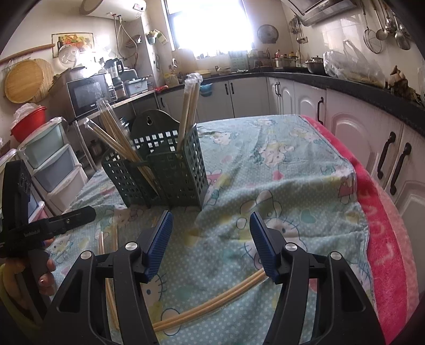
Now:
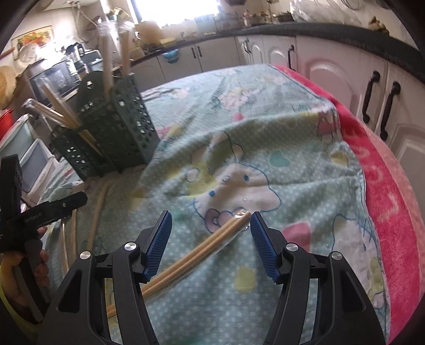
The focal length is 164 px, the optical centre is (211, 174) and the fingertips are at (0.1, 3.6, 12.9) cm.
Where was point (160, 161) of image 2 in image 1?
[214, 208]
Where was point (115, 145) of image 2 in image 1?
[173, 186]
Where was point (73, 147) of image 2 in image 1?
[126, 177]
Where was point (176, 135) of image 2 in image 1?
[226, 185]
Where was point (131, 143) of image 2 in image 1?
[189, 188]
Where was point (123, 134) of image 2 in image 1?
[184, 179]
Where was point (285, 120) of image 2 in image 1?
[315, 184]
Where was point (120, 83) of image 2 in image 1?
[188, 135]
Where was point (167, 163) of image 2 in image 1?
[220, 210]
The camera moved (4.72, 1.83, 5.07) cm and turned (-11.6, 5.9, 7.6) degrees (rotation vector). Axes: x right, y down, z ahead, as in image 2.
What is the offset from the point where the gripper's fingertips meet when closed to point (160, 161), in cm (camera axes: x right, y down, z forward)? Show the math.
Same point in image 1: (214, 208)
Lens distortion: too large to triangulate
Estimated depth ≈ 20.1 cm
Right of the camera ≈ -6.5 cm
Down from the camera ≈ -1.7 cm
From the fingertips = (right, down, depth) − fingertips = (-6.5, -1.7, 20.1) − (0.1, 3.6, 12.9) = (-6.6, -5.3, 7.2) cm
Between the fingers? no
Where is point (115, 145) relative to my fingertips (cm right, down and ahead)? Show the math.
Same point in image 1: (173, 186)
Lens distortion: too large to triangulate
Estimated depth ≈ 19.5 cm
Right of the camera ≈ -13.2 cm
Down from the camera ≈ -4.0 cm
From the fingertips = (right, down, depth) − fingertips = (-13.2, -4.0, 19.5) − (0.1, 3.6, 12.9) = (-13.3, -7.6, 6.6) cm
Between the fingers? no
